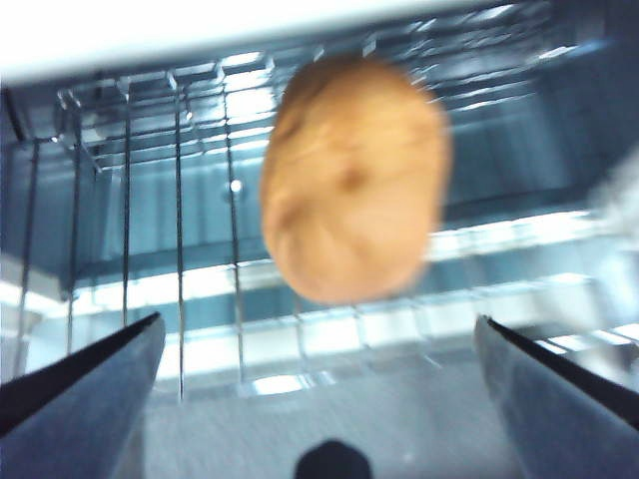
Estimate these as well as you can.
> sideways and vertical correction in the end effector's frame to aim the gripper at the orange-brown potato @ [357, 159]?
right 0.4 in; up 1.8 in
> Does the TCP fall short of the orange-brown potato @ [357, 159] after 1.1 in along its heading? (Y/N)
N
